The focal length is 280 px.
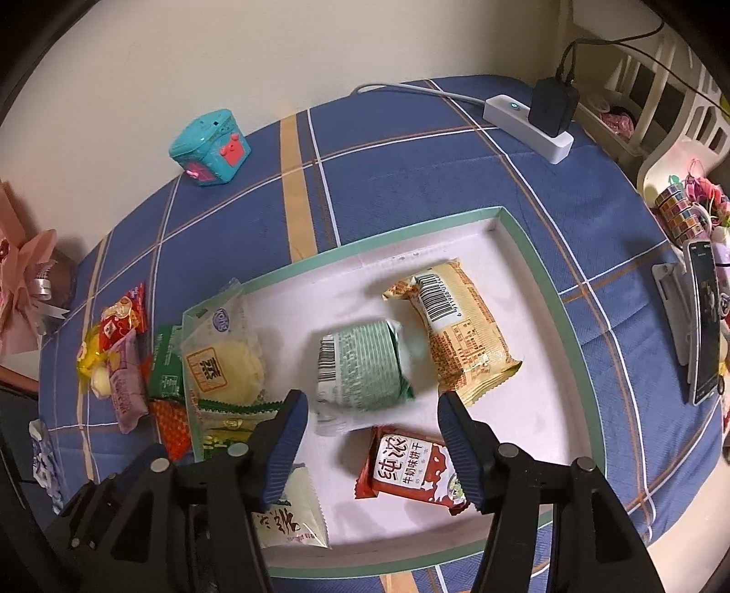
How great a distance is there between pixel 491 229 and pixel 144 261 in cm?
43.2

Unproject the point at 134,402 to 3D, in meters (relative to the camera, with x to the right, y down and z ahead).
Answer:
(-0.243, 0.083, 0.204)

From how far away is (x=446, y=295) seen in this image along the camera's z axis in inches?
6.62

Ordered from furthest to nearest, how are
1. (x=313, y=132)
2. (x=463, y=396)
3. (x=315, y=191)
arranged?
(x=313, y=132)
(x=315, y=191)
(x=463, y=396)

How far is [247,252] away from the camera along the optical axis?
260 millimetres

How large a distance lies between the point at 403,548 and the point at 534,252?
24.3cm

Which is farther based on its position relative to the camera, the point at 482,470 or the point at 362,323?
the point at 362,323

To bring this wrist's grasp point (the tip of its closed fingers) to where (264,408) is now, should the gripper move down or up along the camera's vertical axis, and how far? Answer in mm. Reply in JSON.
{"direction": "down", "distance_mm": 24}

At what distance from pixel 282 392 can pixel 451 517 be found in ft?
0.528

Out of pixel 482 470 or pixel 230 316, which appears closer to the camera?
pixel 482 470

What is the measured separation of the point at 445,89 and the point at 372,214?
285 millimetres

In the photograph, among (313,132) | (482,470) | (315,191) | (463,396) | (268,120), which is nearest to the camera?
(482,470)

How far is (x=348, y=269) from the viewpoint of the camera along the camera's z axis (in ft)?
0.755

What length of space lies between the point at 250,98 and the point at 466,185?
1.121 feet

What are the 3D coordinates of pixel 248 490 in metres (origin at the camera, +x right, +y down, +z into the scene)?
(-0.033, 0.046, 0.061)

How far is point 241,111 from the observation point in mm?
305

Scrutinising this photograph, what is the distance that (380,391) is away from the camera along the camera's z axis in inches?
6.17

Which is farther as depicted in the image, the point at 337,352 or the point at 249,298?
the point at 249,298

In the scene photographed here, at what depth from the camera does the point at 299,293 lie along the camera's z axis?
23.2 cm

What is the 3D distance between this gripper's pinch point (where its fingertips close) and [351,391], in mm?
34

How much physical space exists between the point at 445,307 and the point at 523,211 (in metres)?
0.153

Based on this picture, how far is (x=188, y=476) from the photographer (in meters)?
0.062

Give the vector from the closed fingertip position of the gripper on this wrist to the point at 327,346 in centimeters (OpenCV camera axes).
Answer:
(-2.9, -1.9, 5.8)

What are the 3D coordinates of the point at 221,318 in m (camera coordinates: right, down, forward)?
(-0.108, -0.002, 0.184)

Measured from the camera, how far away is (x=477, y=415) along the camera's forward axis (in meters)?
0.181

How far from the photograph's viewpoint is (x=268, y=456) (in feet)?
0.241

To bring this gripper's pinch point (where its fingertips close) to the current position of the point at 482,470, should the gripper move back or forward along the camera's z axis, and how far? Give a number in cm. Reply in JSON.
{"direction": "back", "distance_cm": 6.1}
